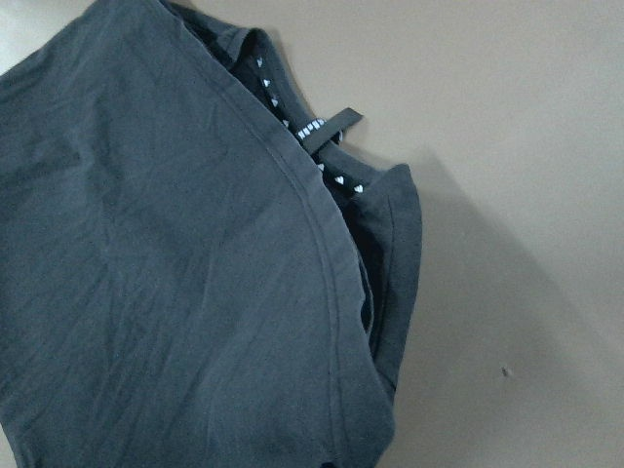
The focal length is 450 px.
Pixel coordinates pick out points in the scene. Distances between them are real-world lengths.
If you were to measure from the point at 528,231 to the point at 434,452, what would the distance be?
142mm

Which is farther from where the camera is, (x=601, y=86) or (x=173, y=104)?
(x=173, y=104)

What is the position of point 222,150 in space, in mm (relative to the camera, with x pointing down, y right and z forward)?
(-63, -70, 347)

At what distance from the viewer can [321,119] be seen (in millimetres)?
332

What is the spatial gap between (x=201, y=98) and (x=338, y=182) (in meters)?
0.142

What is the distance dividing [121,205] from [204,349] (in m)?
0.148

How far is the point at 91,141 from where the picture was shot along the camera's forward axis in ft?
1.327

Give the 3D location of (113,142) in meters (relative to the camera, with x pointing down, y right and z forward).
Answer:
(-0.079, -0.176, 0.398)

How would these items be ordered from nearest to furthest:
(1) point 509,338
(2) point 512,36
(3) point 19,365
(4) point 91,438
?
(1) point 509,338 → (2) point 512,36 → (4) point 91,438 → (3) point 19,365

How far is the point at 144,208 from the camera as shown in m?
0.368

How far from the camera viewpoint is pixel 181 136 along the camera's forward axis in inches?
14.32

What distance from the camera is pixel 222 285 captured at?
0.323 m

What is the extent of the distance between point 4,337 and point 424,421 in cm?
34.7

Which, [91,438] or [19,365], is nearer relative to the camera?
[91,438]

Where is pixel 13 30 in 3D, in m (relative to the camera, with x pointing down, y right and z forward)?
(-0.220, -0.326, 0.487)

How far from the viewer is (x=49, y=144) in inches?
16.29

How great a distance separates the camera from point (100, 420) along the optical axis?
1.116 ft

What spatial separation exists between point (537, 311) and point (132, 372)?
283 mm

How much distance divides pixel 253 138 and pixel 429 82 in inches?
5.26

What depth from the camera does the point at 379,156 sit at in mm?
313

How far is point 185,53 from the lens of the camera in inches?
14.95

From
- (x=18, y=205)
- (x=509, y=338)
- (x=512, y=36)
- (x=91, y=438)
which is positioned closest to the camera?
(x=509, y=338)

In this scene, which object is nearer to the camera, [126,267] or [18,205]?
[126,267]
